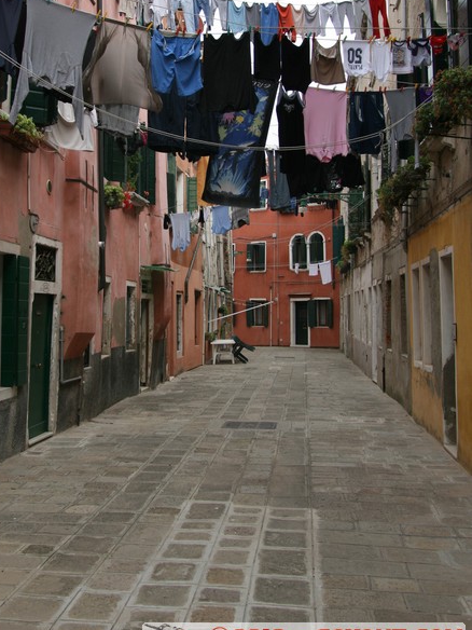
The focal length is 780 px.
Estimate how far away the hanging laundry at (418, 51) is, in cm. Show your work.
Edge pixels: (421, 38), (420, 67)
Actual span ≈ 32.9 cm
Span in pixels = √((421 - 420)² + (67 - 38)²) = 29 px
Distance from the camera = focal length × actual span / span in pixels = 780 × 32.9 / 29 = 884.9 cm
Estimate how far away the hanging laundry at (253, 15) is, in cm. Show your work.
Edge pixels: (253, 3), (254, 31)
Actual span ≈ 35.6 cm
Span in pixels = √((254 - 253)² + (31 - 3)²) = 28 px
Distance from the camera = focal length × actual span / span in pixels = 780 × 35.6 / 28 = 991.7 cm
